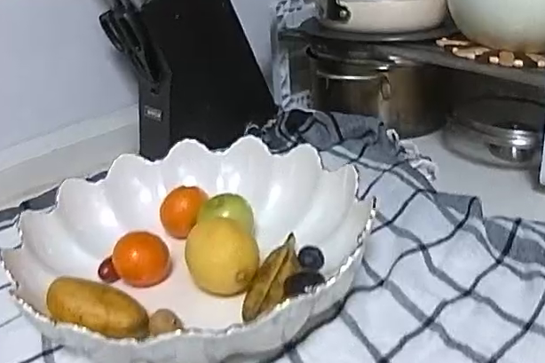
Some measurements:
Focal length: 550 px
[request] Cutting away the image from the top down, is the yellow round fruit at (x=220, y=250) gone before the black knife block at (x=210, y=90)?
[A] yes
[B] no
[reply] [B]
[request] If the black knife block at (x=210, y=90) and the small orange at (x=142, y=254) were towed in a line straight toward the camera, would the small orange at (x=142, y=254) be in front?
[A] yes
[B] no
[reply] [A]
